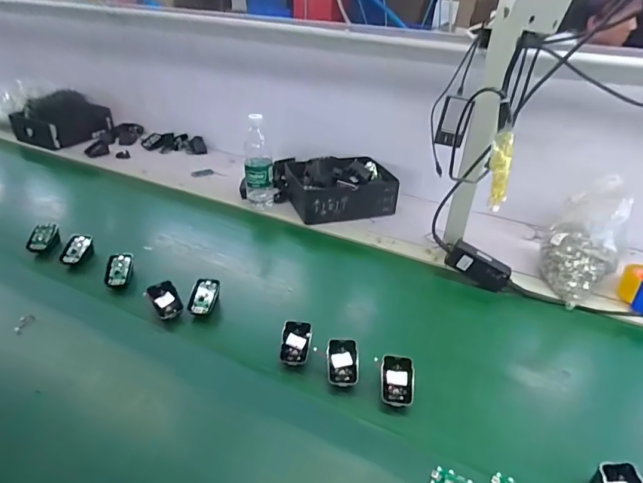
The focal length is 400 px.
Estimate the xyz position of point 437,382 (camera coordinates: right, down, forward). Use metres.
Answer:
(0.290, 0.352, 1.007)

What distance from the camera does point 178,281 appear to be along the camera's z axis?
724 mm

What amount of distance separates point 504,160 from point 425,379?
79.2 cm

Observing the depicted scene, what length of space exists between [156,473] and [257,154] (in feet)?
2.223

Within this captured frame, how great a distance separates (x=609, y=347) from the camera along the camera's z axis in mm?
839

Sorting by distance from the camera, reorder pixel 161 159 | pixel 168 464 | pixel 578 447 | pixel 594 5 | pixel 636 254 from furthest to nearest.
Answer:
1. pixel 594 5
2. pixel 161 159
3. pixel 636 254
4. pixel 578 447
5. pixel 168 464

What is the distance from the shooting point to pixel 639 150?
139.6cm

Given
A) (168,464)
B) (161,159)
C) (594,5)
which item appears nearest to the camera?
(168,464)

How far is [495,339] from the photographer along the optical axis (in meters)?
0.973

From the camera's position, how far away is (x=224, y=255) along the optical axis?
0.857 meters

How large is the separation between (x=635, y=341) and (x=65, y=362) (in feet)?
3.677

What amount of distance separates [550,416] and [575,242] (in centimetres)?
40.8

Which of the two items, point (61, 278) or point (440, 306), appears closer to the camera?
point (61, 278)

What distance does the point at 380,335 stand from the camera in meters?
1.062

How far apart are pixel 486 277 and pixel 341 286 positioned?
0.390 metres

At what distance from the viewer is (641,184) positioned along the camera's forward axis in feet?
4.647

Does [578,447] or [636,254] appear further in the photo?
[636,254]

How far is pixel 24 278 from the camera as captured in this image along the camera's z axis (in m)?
0.864

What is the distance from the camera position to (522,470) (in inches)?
35.21

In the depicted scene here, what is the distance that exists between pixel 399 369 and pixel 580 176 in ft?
2.477

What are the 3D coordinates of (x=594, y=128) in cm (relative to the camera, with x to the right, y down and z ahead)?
(64.2, -26.5, 94.6)

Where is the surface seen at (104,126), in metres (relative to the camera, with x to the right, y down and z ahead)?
(-0.775, -0.410, 1.437)
